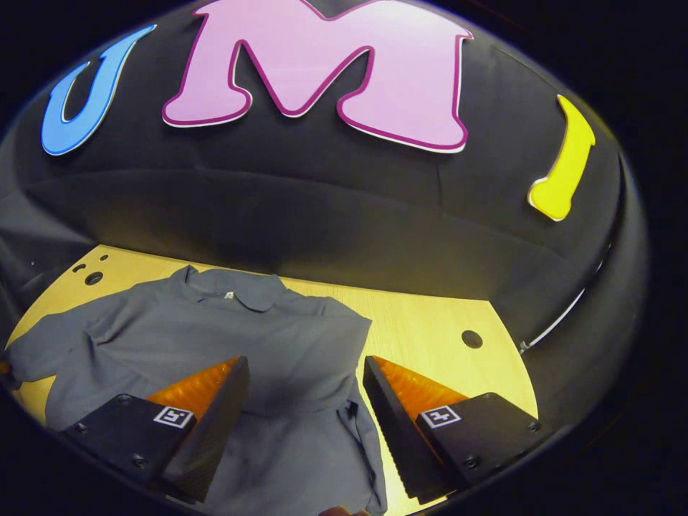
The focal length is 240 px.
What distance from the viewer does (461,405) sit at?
0.07 metres

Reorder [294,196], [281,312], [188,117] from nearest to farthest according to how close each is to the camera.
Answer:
[188,117] → [294,196] → [281,312]

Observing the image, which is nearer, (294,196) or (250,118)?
(250,118)

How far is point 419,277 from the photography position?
0.43 m

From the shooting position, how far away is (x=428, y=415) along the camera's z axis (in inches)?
2.62

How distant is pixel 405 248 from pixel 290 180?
214 mm

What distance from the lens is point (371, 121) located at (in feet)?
0.67

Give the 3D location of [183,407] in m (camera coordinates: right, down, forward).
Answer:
(-0.066, 0.075, 0.061)

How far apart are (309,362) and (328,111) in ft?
1.15

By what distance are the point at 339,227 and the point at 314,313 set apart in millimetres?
160

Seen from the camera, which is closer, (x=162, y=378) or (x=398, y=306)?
(x=162, y=378)

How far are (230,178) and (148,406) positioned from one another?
0.29m

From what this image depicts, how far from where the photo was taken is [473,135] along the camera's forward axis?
0.21 meters

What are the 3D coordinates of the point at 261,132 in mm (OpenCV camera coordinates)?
(-84, -160, 207)

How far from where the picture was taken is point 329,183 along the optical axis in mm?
268

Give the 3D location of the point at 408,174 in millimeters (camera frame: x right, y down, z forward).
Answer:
(82, -115, 258)

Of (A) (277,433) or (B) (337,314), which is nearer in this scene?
(A) (277,433)

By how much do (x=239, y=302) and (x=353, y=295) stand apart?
0.725 ft

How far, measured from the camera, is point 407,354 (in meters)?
0.35

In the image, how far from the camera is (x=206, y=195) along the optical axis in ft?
0.88

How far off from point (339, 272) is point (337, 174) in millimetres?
220

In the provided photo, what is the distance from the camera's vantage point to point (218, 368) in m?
0.11

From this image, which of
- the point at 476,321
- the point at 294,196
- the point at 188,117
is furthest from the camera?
the point at 476,321
